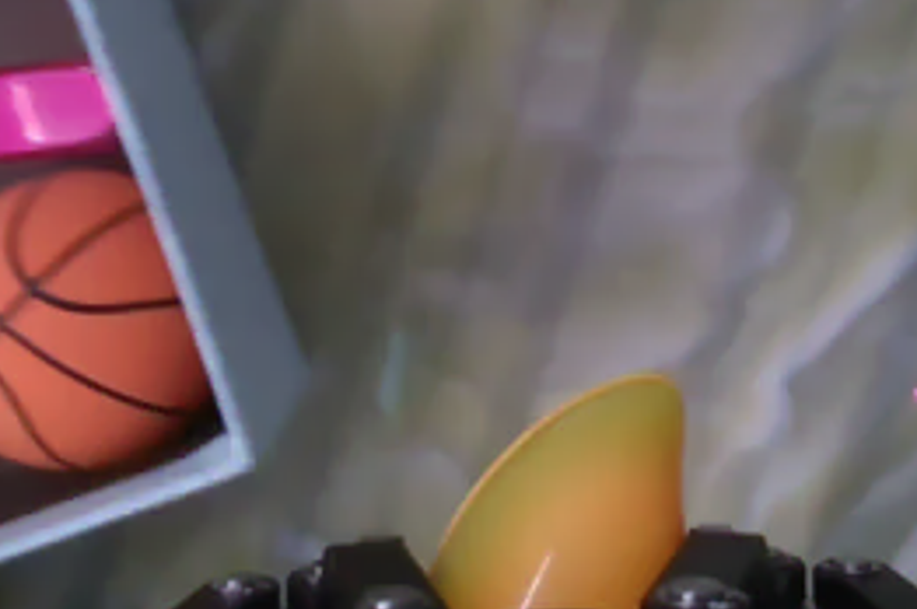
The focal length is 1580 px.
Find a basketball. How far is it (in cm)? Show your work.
Pixel: (54, 327)
Edge pixels: (3, 190), (96, 468)
Size in pixels = √((96 - 3)² + (468 - 190)²) = 293 px
True size ≈ 5.6 cm
Depth = focal length × true size / size in pixels = 1580 × 5.6 / 293 = 30.2 cm
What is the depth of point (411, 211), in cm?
35.4
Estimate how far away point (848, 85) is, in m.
0.354
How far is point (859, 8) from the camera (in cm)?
35.3
